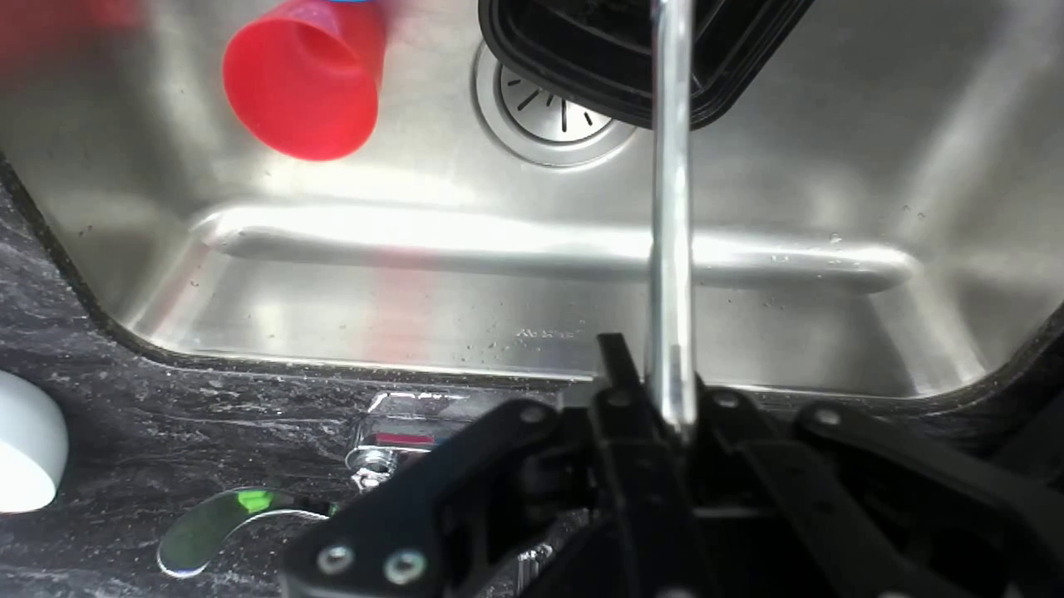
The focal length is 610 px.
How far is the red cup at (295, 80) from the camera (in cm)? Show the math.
True span ≈ 7.7 cm
Opposite edges: (223, 80), (381, 80)
Apparent span = 381 − 223 = 158 px
Depth = focal length × true span ÷ apparent span = 610 × 7.7 ÷ 158 = 29.7 cm
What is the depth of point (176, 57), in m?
0.368
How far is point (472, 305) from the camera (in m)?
0.436
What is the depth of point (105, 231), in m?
0.354
